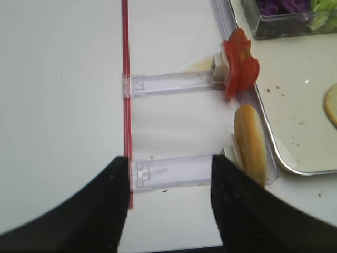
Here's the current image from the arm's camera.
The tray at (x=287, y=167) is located 23.0 centimeters from the end effector's fingertips.
